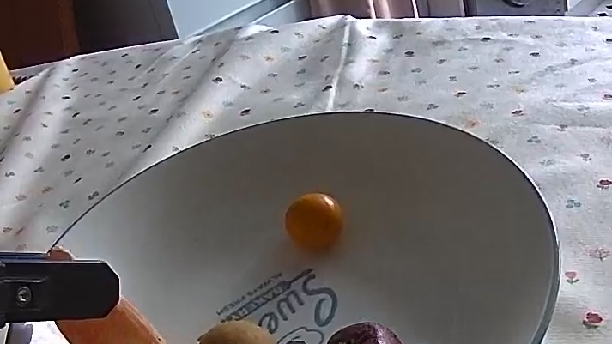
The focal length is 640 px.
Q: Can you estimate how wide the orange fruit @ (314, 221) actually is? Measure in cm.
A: about 2.5 cm
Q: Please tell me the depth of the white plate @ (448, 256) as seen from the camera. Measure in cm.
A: about 24.1 cm
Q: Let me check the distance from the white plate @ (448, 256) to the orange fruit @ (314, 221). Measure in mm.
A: about 59 mm
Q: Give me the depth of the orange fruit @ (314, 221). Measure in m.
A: about 0.266 m
